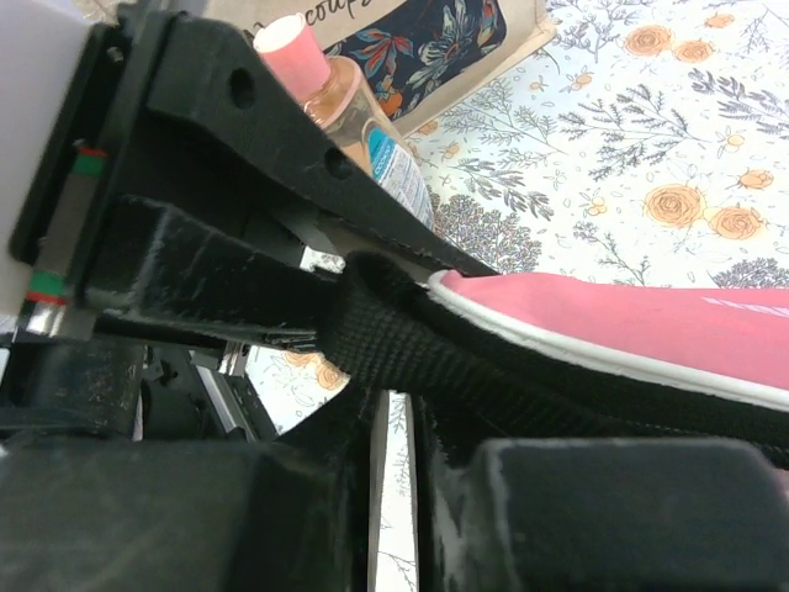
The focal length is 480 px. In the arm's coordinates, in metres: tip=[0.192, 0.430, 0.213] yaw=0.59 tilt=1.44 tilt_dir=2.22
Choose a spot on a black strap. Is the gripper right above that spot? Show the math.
Black strap: pixel (407, 327)
Where the gripper would land: (393, 364)
Gap right in the picture ≈ 0.022 m
Gap up in the picture ≈ -0.017 m (measured parallel to the ground, though from here the point appears above the landing spot)
Picture right, in the arm's axes = (cos(yaw), sin(yaw)) = (cos(0.59), sin(0.59)) = (0.831, 0.556)
Picture up, in the arm's axes = (-sin(yaw), cos(yaw)) = (-0.556, 0.831)
Move = gap right × picture right + gap up × picture up = 0.022 × (0.831, 0.556) + (-0.017) × (-0.556, 0.831) = (0.028, -0.002) m
Goal = tip + move = (0.192, 0.430) + (0.028, -0.002) = (0.220, 0.428) m
Distance to move = √(0.028² + (-0.002)²) = 0.028 m
Lined up (within 0.02 m)? 0.028 ≥ 0.02, so no
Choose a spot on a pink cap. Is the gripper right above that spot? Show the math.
Pink cap: pixel (291, 57)
Where the gripper would land: (393, 364)
Gap right in the picture ≈ -0.052 m
Gap up in the picture ≈ 0.174 m
Picture right, in the arm's axes = (cos(yaw), sin(yaw)) = (cos(0.59), sin(0.59)) = (0.831, 0.556)
Picture up, in the arm's axes = (-sin(yaw), cos(yaw)) = (-0.556, 0.831)
Move = gap right × picture right + gap up × picture up = -0.052 × (0.831, 0.556) + 0.174 × (-0.556, 0.831) = (-0.140, 0.116) m
Goal = tip + move = (0.192, 0.430) + (-0.140, 0.116) = (0.052, 0.546) m
Distance to move = √((-0.140)² + 0.116²) = 0.182 m
Lined up (within 0.02 m)? 0.182 ≥ 0.02, so no
